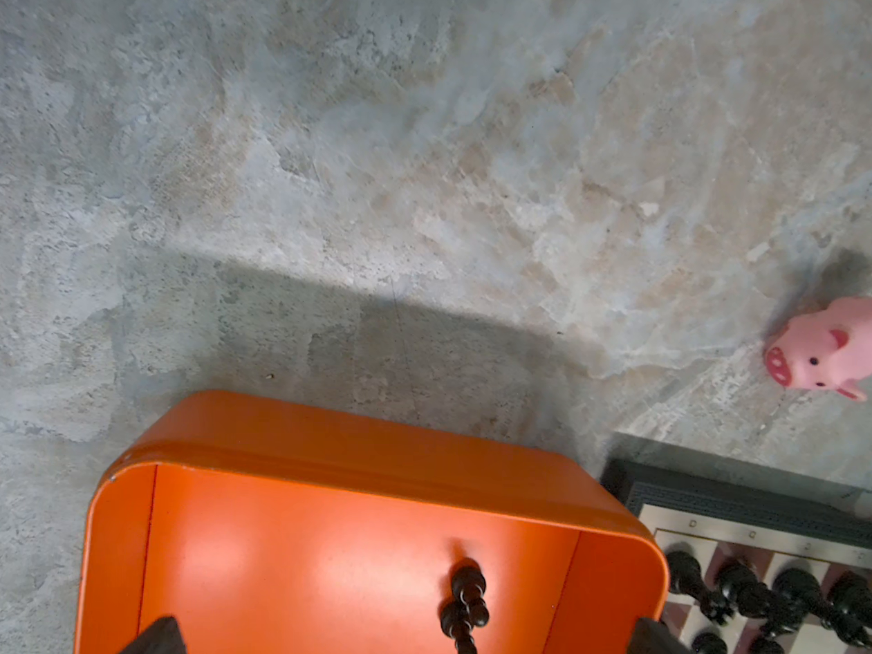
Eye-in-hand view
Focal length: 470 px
Were the photo reflected across its vertical midline, where would the pink pig end up, right or left?
Left.
Would turning the camera left swing it away from or toward the pink pig?
Away from.
From the camera's view, which way should the gripper move to get away from the black pawn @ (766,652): right or left?
Left.
